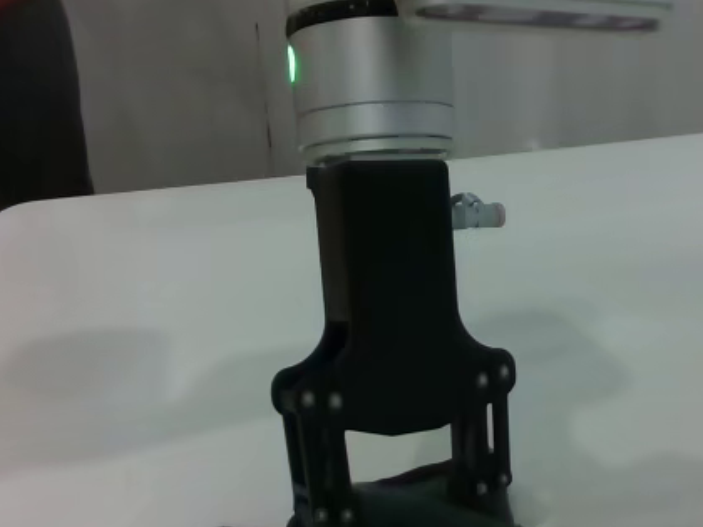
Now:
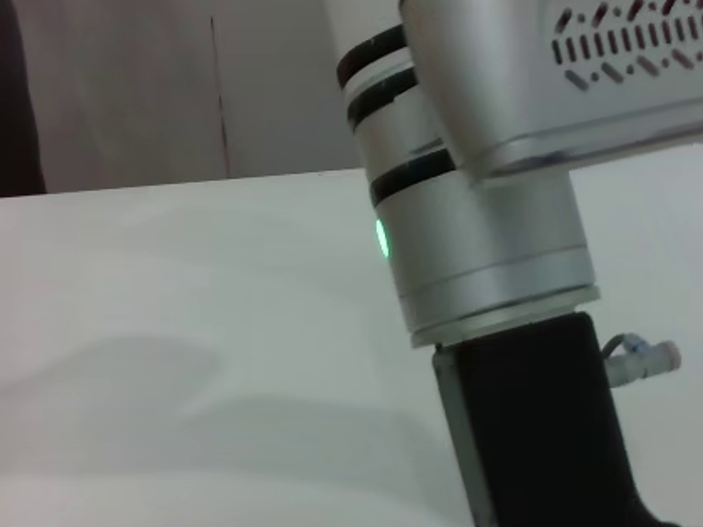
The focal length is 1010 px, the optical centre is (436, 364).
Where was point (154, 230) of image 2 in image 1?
[199, 228]
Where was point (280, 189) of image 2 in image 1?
hidden
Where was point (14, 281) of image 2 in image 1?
[59, 281]
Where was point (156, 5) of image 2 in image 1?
[202, 9]
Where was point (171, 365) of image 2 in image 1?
[216, 364]
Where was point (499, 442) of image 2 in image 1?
moved
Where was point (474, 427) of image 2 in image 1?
moved
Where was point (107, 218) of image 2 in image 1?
[152, 217]
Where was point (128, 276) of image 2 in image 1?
[172, 275]
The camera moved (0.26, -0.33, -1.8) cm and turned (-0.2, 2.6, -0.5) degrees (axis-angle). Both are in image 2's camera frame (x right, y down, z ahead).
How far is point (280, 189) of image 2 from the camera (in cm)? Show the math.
Same point in image 1: hidden, so can't triangulate
Depth by eye ≈ 72.4 cm
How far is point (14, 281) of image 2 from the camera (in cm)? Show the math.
Same point in image 1: (59, 281)
Lens distortion: small
With the camera's turn undone = (59, 281) rotated by (0.2, -2.6, 0.5) degrees = (6, 272)
Parallax in y = 272 − 281 = -9 px, too small to triangulate
Depth by eye ≈ 60.5 cm
